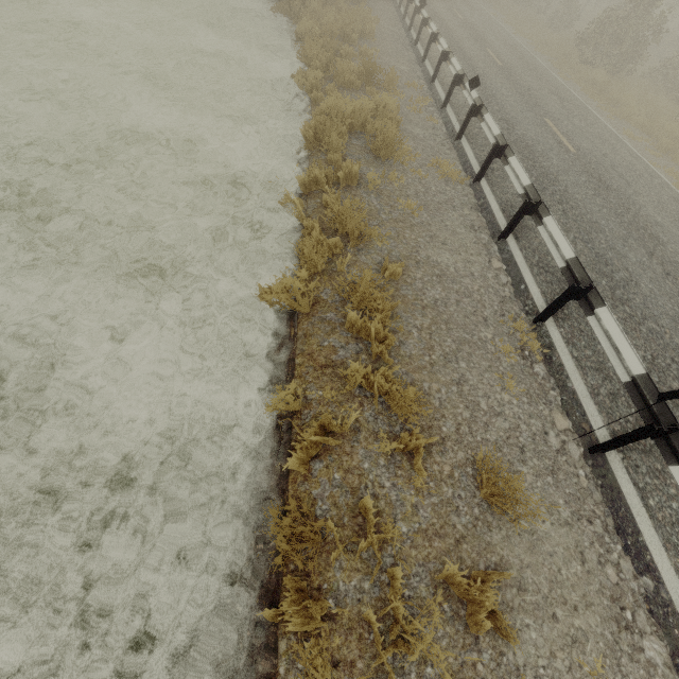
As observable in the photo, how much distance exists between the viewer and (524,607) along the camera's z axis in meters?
3.06

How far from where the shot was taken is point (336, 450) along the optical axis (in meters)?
3.54

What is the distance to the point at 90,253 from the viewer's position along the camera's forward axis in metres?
4.93

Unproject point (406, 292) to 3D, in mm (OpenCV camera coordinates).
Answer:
(1020, -715, 5141)

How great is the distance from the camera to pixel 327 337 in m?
4.38

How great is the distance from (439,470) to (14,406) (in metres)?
4.55

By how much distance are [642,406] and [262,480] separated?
4.34 m

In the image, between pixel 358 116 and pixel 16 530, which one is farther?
pixel 358 116

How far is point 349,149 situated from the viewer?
7406 millimetres

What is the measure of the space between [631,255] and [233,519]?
857 centimetres

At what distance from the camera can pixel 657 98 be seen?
17.4 metres

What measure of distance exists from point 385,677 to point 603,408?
13.0 feet

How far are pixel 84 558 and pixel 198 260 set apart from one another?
3.86 m

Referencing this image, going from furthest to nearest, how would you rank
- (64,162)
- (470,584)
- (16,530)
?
(64,162)
(16,530)
(470,584)

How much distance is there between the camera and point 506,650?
285cm

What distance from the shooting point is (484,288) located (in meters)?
5.63

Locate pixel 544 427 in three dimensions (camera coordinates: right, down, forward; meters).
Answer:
(2.58, 1.10, 4.27)

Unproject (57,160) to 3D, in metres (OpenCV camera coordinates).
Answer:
(-4.94, -3.13, 5.95)

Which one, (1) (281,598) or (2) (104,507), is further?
(2) (104,507)

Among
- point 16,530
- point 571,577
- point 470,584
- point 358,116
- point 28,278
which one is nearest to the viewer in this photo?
point 470,584

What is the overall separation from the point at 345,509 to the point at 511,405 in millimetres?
2545

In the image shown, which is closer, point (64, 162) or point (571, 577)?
point (571, 577)

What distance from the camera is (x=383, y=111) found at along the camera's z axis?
8.41 m
